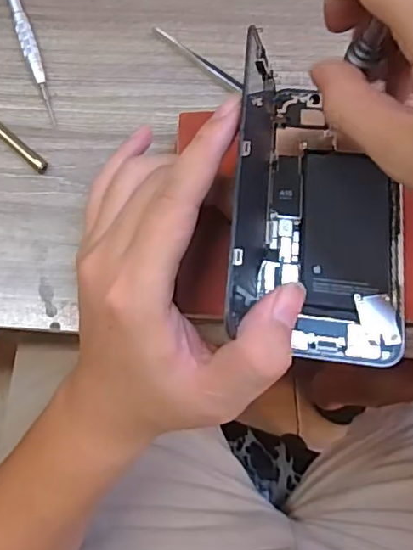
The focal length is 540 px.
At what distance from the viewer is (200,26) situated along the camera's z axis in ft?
1.176

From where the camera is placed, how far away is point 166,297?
0.777 ft

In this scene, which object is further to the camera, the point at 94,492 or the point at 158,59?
the point at 158,59

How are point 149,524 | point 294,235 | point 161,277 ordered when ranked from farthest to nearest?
point 149,524
point 294,235
point 161,277

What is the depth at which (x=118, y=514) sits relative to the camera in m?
0.444

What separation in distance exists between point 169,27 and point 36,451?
0.279 metres

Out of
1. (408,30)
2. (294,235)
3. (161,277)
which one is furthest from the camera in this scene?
(294,235)

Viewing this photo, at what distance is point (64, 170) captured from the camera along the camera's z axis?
33.3 centimetres

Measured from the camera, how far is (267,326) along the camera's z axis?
0.226 metres

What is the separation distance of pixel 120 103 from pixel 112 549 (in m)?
0.330

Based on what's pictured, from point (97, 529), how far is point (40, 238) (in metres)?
0.241

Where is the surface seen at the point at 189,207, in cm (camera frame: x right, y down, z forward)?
(-0.8, -3.0, 23.3)

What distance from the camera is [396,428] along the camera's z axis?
542 mm

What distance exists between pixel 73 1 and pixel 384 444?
17.91 inches

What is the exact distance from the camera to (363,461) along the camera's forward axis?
1.746 feet

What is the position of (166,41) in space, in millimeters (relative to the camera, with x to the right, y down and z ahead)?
(-27, -160, 352)

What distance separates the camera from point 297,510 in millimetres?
535

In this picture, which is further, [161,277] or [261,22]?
[261,22]

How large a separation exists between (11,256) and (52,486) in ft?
0.426

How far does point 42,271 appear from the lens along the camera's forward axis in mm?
324

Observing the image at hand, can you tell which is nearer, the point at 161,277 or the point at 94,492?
the point at 161,277

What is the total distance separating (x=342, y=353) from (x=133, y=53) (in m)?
0.227

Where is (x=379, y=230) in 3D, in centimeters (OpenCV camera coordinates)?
(9.1, -2.6, 30.6)
